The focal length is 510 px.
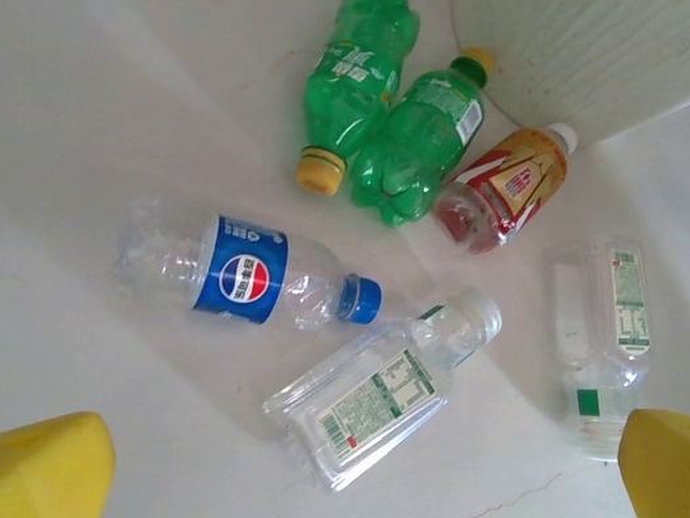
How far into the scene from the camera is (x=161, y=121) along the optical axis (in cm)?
33.9

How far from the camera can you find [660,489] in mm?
82

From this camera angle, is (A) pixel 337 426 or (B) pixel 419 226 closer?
(A) pixel 337 426

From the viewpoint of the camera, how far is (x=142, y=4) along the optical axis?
353mm

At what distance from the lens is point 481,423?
36.8cm

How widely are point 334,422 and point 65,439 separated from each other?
201mm

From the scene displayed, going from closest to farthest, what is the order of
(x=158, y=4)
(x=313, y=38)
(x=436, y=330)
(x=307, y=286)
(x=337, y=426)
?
1. (x=337, y=426)
2. (x=307, y=286)
3. (x=436, y=330)
4. (x=158, y=4)
5. (x=313, y=38)

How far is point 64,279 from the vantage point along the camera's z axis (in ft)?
0.981

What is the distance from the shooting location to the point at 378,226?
1.231ft

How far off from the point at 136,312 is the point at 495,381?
0.253 metres

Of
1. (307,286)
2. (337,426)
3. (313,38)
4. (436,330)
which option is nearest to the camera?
(337,426)

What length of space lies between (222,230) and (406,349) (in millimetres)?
125

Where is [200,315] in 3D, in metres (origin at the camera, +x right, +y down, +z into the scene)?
(-0.089, 0.035, 0.319)

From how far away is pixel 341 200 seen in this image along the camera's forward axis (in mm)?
370

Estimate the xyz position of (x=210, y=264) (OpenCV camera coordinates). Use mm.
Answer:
(-70, 3, 270)

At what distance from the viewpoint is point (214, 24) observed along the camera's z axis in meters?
0.368

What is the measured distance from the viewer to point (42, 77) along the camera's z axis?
12.61 inches

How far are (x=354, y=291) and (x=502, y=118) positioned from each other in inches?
8.99

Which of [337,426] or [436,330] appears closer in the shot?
[337,426]

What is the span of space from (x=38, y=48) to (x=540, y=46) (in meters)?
0.342

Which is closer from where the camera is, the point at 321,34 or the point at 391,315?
the point at 391,315

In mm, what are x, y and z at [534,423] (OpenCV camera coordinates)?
(142, 123, 382)

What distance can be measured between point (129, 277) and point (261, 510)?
0.158 metres
